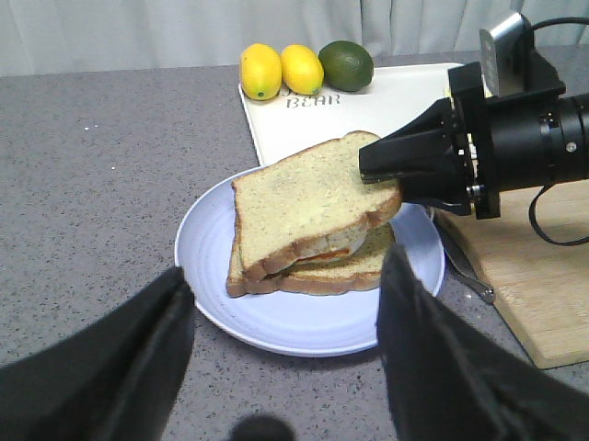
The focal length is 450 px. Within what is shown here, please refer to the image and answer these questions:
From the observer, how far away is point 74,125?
0.58 meters

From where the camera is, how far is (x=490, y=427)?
0.07m

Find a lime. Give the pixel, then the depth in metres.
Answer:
(345, 64), 0.634 metres

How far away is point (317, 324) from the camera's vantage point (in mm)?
349

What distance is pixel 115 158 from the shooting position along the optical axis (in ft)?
1.73

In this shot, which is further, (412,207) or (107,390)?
(412,207)

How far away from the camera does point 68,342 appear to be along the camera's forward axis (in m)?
0.08

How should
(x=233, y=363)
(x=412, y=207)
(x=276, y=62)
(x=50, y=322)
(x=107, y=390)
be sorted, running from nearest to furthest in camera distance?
(x=107, y=390) → (x=233, y=363) → (x=50, y=322) → (x=412, y=207) → (x=276, y=62)

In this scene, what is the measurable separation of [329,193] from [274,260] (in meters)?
0.07

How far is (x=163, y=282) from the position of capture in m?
0.10

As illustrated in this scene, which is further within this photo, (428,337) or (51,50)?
(51,50)

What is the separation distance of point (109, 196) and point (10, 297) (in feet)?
0.45

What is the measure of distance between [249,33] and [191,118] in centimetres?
20.8

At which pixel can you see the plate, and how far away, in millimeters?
(295, 330), 345 millimeters

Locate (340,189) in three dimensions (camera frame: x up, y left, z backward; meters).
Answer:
(0.008, -0.035, -0.348)

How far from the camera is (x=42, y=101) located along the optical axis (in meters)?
0.63

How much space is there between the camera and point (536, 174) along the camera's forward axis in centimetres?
28.7

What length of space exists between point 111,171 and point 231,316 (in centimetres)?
25.5

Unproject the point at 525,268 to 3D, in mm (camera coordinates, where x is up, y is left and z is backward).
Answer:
(-57, -191, -379)

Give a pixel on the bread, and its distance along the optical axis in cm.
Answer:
(308, 197), 35.8 cm
